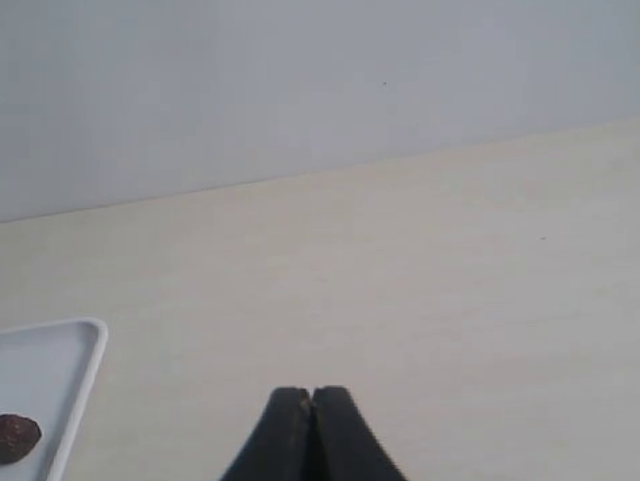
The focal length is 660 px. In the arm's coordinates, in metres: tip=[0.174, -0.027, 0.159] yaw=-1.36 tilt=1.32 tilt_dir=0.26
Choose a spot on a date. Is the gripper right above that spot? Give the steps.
Date: at (11, 437)
Where the gripper would land: below the image
Error right in the image ≈ -0.200 m
Error up in the image ≈ 0.174 m
Image right, in the arm's axes = (cos(yaw), sin(yaw)) = (cos(-1.36), sin(-1.36)) = (0.209, -0.978)
Image up, in the arm's axes = (-sin(yaw), cos(yaw)) = (0.978, 0.209)
Move = error right × image right + error up × image up = -0.200 × (0.209, -0.978) + 0.174 × (0.978, 0.209) = (0.128, 0.232) m
Goal = tip + move = (0.174, -0.027) + (0.128, 0.232) = (0.302, 0.205) m
Distance to move = √(0.128² + 0.232²) = 0.265 m
Lined up (within 0.02 m)? 0.265 ≥ 0.02, so no
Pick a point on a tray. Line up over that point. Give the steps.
Tray: at (56, 360)
Where the gripper would land: below the image
Error right in the image ≈ -0.211 m
Error up in the image ≈ 0.261 m
Image right, in the arm's axes = (cos(yaw), sin(yaw)) = (cos(-1.36), sin(-1.36)) = (0.209, -0.978)
Image up, in the arm's axes = (-sin(yaw), cos(yaw)) = (0.978, 0.209)
Move = error right × image right + error up × image up = -0.211 × (0.209, -0.978) + 0.261 × (0.978, 0.209) = (0.211, 0.261) m
Goal = tip + move = (0.174, -0.027) + (0.211, 0.261) = (0.385, 0.234) m
Distance to move = √(0.211² + 0.261²) = 0.336 m
Lined up already (within 0.02 m)? 0.336 ≥ 0.02, so no
